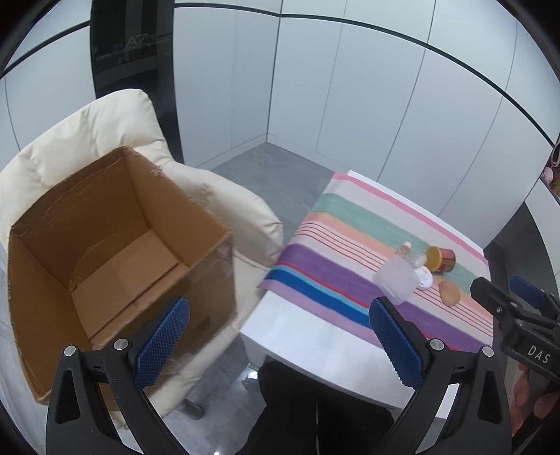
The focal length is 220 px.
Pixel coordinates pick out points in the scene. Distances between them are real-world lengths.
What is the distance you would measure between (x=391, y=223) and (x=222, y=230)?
437 mm

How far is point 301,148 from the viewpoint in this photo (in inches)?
57.25

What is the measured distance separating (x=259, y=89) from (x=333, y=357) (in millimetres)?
1477

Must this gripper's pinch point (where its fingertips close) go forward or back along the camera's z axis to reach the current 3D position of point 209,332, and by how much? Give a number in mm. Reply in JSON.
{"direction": "forward", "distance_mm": 154}

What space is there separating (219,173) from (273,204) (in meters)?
0.437

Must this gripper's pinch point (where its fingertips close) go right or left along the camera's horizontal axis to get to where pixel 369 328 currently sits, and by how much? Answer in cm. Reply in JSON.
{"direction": "right", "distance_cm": 15.2}

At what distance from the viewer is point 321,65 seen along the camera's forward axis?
960 mm

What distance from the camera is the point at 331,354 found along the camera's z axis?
0.282 m

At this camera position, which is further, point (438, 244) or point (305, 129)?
point (305, 129)

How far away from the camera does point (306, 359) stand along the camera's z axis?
27.6cm

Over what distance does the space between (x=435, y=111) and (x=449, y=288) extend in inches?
37.95

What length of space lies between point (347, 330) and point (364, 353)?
50 mm

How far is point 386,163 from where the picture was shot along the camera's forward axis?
1.136 metres

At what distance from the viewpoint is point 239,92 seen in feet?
3.504

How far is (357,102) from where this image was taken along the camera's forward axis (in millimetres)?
1003

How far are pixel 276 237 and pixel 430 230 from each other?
0.435m

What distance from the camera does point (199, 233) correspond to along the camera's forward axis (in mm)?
238

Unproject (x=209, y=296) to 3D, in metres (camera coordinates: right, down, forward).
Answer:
(-0.073, 0.063, 0.214)

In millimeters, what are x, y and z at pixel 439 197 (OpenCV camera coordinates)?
(969, -236, 1016)

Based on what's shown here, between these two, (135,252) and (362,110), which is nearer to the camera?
(135,252)

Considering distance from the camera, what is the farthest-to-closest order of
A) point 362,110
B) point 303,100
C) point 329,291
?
point 303,100 > point 362,110 > point 329,291

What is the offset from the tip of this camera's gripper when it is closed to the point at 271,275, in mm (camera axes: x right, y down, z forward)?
(-11, 34, 239)

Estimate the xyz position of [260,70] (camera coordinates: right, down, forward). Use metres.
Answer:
(-0.111, -1.055, 1.070)

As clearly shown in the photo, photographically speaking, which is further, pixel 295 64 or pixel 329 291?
pixel 295 64

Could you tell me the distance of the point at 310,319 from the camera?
31.7cm

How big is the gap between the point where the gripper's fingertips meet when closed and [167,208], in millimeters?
223

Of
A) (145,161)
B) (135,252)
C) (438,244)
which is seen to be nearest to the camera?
(145,161)
